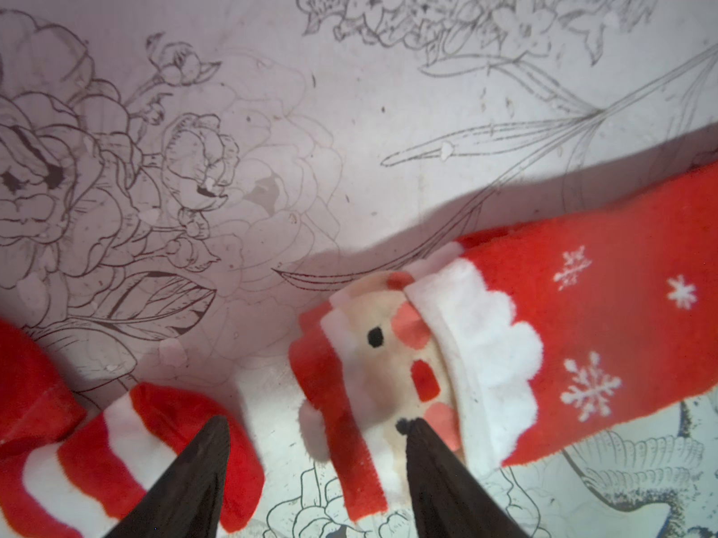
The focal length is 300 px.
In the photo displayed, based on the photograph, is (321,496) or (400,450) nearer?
(400,450)

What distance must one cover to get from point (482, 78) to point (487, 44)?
1.0cm

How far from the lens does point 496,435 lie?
0.353 feet

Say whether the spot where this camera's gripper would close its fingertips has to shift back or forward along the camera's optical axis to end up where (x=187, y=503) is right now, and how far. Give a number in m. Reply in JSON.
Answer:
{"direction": "back", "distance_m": 0.032}

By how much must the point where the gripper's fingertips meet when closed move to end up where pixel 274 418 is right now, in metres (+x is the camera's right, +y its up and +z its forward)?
(-0.024, -0.012, 0.033)

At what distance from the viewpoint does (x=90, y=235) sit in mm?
101

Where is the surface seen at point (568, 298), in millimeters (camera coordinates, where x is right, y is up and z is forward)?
(67, -9, 109)

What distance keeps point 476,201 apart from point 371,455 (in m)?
0.093

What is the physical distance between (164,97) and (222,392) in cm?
10.9

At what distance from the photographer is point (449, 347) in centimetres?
9.9

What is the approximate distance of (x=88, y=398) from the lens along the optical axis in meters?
0.112

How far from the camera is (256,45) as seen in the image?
9.9 cm

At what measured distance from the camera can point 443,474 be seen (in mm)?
74

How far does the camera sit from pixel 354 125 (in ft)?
0.361

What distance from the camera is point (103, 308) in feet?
0.349

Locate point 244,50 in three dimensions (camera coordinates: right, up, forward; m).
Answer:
(-0.040, 0.071, 0.099)

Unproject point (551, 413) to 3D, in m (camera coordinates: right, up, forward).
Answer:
(0.063, -0.045, 0.112)

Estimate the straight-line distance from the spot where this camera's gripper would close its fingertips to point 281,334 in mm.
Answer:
40

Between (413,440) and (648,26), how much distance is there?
15.7 centimetres

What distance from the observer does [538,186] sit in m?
0.127

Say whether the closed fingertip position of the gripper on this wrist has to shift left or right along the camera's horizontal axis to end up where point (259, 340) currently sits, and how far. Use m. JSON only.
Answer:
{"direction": "left", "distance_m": 0.028}

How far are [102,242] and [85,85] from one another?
0.052 metres

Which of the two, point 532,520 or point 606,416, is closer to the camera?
point 606,416

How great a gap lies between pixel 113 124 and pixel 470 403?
0.150m
